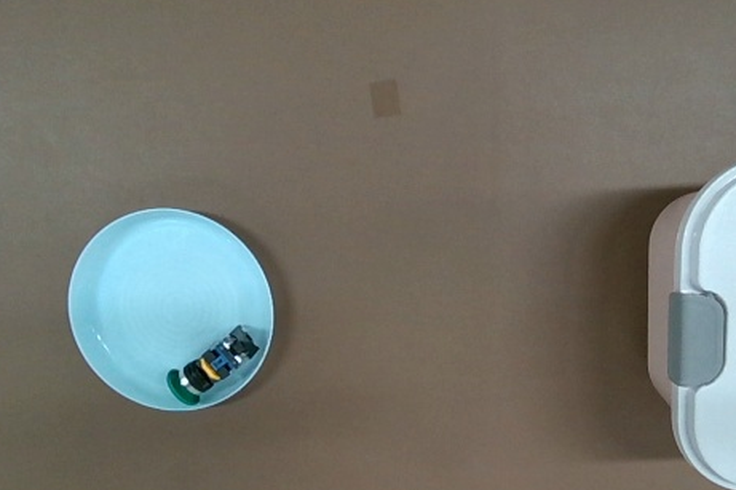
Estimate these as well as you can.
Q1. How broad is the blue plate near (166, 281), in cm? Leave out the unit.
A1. 18.6

